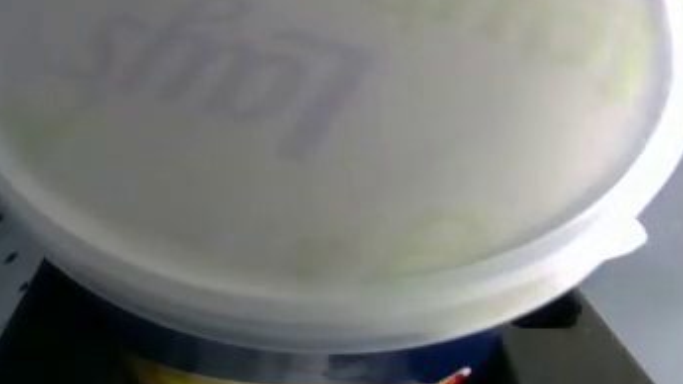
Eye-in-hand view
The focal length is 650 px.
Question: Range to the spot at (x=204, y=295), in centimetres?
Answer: approximately 5.6 cm

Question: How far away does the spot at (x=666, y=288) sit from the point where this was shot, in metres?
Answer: approximately 0.302 m

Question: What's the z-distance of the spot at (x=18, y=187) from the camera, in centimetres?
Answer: approximately 5.6 cm

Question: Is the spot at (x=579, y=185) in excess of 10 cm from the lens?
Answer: no

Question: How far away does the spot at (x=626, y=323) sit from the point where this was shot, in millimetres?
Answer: approximately 288 mm

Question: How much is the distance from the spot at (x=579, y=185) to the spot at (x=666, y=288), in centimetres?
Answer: approximately 26.8 cm

